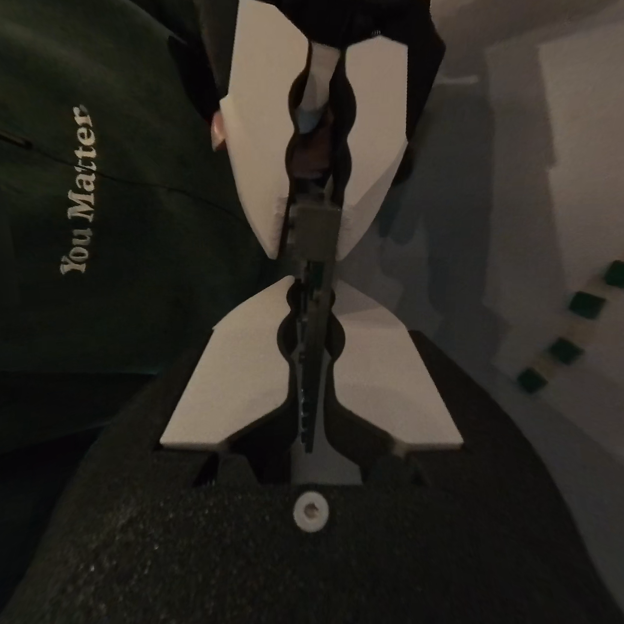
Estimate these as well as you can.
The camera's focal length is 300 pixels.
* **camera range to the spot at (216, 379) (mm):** 79
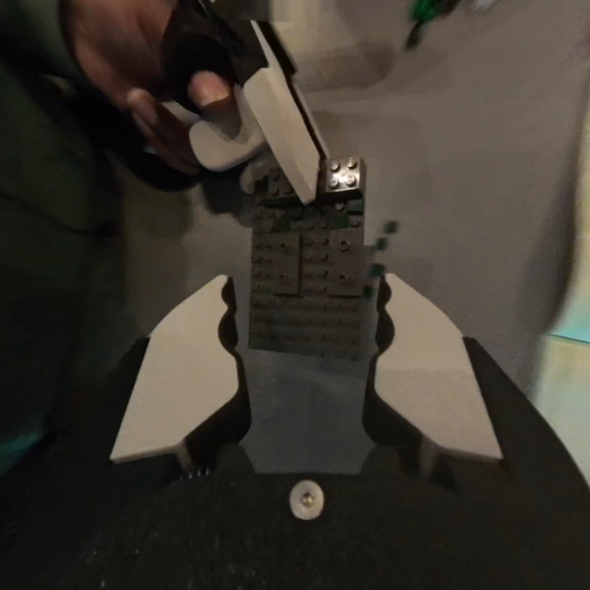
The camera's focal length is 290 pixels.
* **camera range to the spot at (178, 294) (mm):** 256
